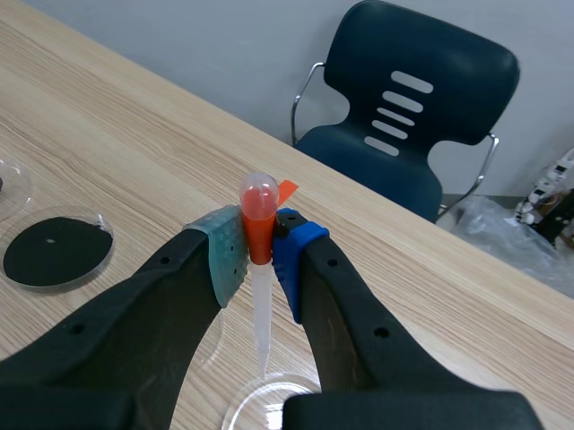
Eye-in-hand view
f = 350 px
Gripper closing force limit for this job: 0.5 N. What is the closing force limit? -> The gripper closing force limit is 0.5 N.
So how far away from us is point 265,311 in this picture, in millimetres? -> about 130 mm
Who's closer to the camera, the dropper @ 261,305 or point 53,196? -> the dropper @ 261,305
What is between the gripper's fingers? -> A clear dropper with orange-red in its upper part is between the gripper's fingers.
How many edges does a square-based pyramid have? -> Eight edges
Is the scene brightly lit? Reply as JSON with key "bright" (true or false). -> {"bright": true}
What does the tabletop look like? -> It is a light surface with a wood-grain look.
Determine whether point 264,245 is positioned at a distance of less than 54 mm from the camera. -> no
